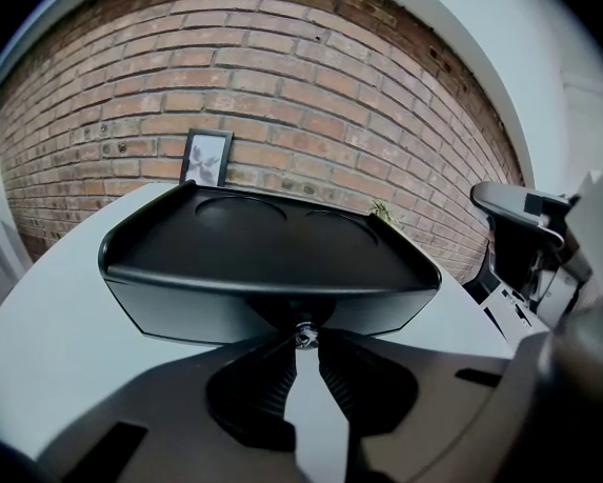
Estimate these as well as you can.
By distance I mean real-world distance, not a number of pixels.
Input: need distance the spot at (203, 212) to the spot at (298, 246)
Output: 9.0 centimetres.
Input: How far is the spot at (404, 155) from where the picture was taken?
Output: 40.8 centimetres.
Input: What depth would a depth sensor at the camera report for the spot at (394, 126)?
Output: 35.9 centimetres.
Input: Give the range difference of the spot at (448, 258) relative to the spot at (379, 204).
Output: 38.1 centimetres.
